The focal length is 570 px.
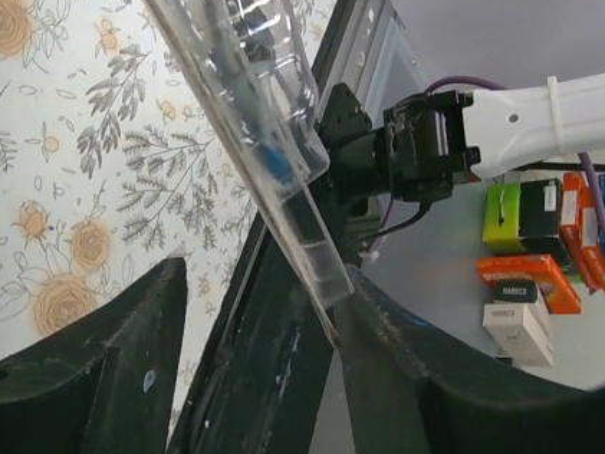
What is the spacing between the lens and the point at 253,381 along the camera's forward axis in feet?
1.432

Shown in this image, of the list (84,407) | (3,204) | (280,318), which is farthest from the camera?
(280,318)

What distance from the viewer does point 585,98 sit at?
1.340 ft

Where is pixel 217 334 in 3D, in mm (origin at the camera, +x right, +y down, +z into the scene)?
(-63, 78, 413)

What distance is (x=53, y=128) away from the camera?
0.324 metres

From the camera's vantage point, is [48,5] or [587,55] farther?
[587,55]

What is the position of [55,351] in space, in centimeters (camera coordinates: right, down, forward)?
(-3.8, 1.9, 8.4)

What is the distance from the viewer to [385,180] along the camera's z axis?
0.517 m

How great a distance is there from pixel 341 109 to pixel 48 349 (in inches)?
20.55

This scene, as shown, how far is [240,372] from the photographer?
42.6 cm

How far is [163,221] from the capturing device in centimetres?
38.3

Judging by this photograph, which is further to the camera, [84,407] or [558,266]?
[558,266]

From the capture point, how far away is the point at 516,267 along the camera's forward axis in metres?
0.826

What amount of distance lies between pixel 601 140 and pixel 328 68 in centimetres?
27.7

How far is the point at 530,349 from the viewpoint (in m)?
0.854

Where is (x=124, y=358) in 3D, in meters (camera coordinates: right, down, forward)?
(-0.027, 0.020, 0.084)

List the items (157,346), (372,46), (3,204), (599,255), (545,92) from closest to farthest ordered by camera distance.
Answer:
(157,346), (3,204), (545,92), (372,46), (599,255)

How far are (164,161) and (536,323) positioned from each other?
0.659 metres

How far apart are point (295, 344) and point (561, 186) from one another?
0.564m

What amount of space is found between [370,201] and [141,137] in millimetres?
282

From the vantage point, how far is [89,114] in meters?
0.346

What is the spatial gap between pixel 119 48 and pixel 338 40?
0.996 feet
